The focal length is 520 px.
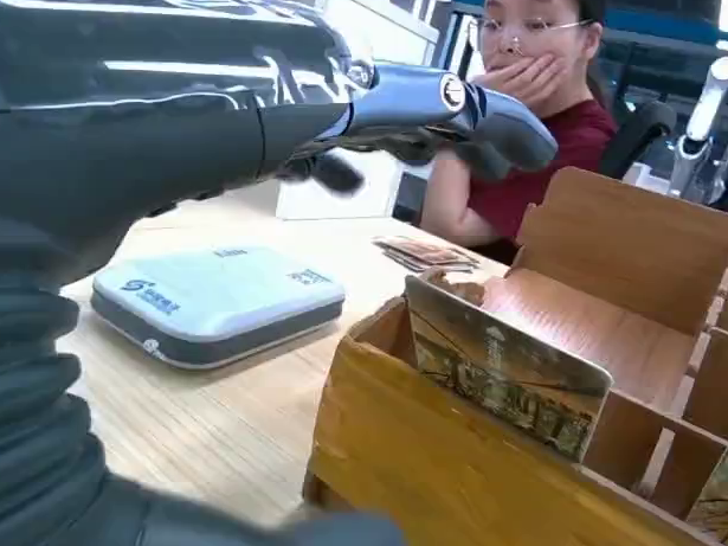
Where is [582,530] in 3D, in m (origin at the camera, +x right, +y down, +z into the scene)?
(0.055, 0.064, 0.123)

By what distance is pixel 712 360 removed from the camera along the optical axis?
0.546 feet

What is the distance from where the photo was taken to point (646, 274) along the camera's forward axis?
0.233 m

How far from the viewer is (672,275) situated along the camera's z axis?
226 millimetres

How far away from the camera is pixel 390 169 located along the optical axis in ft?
2.143

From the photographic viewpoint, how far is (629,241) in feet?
0.773

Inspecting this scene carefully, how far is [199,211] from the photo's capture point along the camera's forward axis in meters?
0.506

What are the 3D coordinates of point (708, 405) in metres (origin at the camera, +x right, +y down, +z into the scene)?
(0.122, 0.047, 0.169)

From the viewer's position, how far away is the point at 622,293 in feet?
0.791

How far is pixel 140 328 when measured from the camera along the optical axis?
0.249 m

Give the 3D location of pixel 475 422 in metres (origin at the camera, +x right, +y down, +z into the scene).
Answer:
(0.031, 0.041, 0.139)

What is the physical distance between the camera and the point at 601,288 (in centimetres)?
24.6
